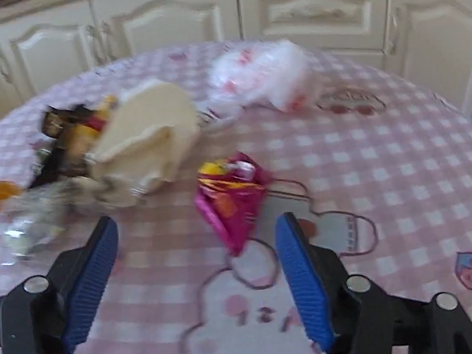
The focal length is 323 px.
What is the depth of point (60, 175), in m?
0.241
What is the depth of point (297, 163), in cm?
23.3
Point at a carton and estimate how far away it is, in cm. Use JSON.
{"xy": [148, 135], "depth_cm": 21.1}
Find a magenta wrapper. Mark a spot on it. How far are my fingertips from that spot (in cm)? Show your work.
Where the fingertips would meet: pixel (198, 228), depth ~ 12.9 cm
Magenta wrapper: pixel (234, 198), depth ~ 17.8 cm
Ahead = object depth - fingertip depth = 17.8 - 12.9 = 4.9 cm
Right of the fingertips ~ 2.1 cm
Down from the fingertips ~ -0.3 cm
Straight-line distance = sqrt(ahead**2 + right**2 + down**2) = sqrt(4.9**2 + 2.1**2 + (-0.3)**2) = 5.3 cm
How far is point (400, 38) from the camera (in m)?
0.737
